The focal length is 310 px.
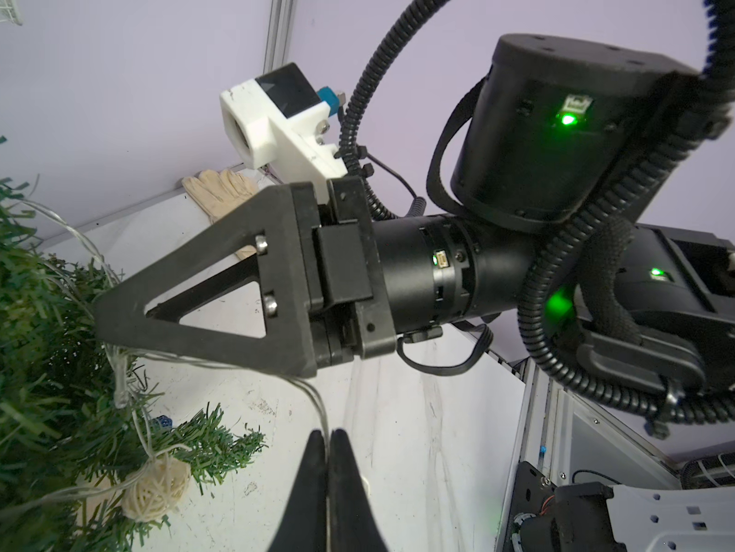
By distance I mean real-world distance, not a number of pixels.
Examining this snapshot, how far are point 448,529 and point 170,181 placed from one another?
69.2 cm

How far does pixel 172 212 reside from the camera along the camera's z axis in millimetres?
521

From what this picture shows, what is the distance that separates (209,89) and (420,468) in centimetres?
66.5

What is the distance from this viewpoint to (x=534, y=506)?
0.465 metres

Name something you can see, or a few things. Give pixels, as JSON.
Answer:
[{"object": "string lights", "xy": [156, 492]}]

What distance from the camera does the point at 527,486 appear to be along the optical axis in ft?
1.579

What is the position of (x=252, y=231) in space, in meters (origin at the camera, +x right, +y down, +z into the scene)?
(-0.043, -0.015, 0.110)

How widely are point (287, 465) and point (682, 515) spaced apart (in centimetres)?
36.8

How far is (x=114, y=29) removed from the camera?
0.351m

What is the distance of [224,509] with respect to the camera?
321mm

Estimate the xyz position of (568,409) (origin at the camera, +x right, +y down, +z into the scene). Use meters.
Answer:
(0.363, 0.229, 0.619)

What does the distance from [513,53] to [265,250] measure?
111mm

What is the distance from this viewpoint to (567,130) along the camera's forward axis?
116 millimetres

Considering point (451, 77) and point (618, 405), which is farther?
point (451, 77)

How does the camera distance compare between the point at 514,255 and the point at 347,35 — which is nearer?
the point at 514,255

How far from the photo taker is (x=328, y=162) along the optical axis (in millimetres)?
160

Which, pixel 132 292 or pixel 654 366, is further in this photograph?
pixel 654 366

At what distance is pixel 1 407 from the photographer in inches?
3.81
